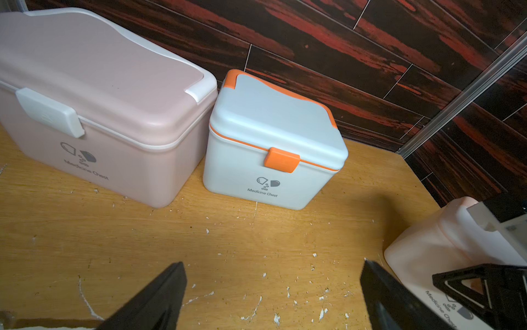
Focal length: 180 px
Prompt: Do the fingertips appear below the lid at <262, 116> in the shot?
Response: yes

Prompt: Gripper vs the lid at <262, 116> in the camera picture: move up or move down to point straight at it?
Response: up

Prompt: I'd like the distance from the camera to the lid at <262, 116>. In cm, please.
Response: 25.6

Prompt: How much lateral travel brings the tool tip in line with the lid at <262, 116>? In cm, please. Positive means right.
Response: -1.0

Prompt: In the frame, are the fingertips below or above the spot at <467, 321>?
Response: above

